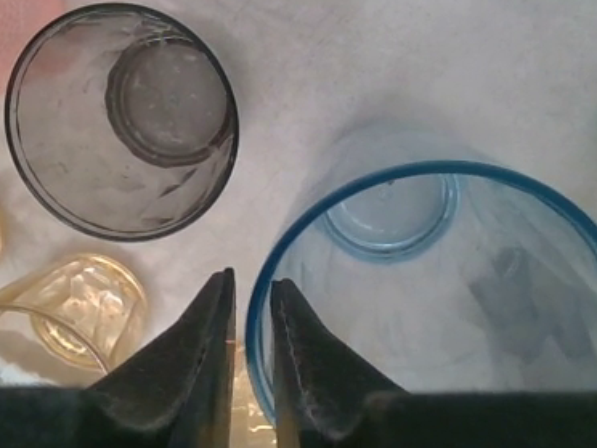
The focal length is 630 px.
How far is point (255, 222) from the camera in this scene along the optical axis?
0.28 metres

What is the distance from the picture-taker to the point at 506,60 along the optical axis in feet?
0.83

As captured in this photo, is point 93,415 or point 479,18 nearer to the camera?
point 93,415

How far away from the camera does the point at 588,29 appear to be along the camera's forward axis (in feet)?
0.82

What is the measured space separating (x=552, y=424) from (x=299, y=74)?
0.768 feet

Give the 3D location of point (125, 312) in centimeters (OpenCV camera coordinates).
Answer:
(-7.9, 4.0, 28.5)

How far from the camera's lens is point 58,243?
0.28 m

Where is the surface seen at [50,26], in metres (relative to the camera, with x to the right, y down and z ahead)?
(-0.072, -0.058, 0.178)

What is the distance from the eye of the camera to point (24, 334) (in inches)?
8.47

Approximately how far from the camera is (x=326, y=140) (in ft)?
0.87

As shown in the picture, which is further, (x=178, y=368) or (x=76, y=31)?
(x=76, y=31)

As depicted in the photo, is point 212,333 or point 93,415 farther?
point 212,333

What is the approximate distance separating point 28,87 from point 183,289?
0.413 feet

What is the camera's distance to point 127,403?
7.4cm

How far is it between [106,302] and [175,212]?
0.09 m

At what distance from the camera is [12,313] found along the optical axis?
21.2 cm

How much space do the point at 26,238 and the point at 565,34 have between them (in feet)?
0.81
